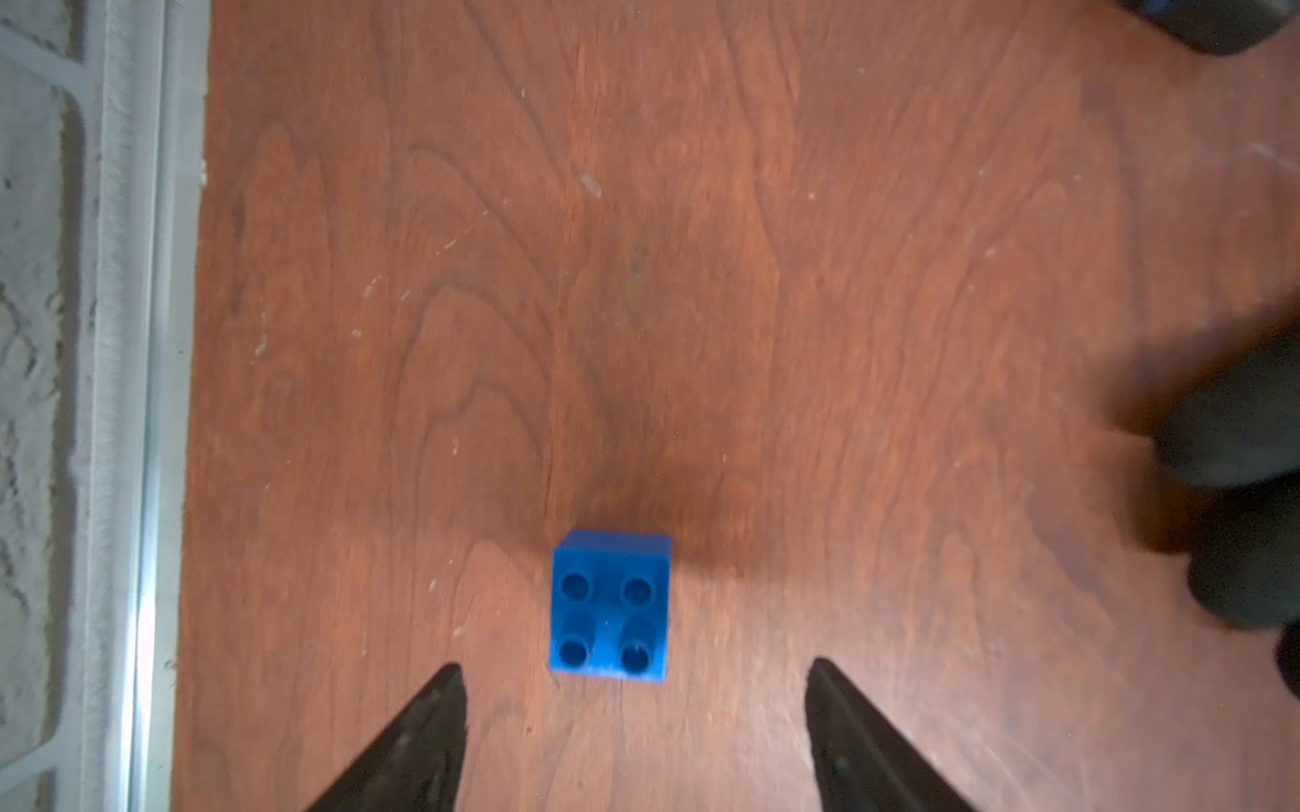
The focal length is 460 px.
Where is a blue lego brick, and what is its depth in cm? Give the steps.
Location: (609, 605)
Edges: (551, 603), (668, 607)
Size in pixels = √((668 - 551)² + (607 - 603)²) = 117 px
True size ≈ 3.1 cm
Depth = focal length × true size / size in pixels = 460 × 3.1 / 117 = 12.2 cm
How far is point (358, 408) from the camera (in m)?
0.15
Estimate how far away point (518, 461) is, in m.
0.14
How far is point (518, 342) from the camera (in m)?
0.14
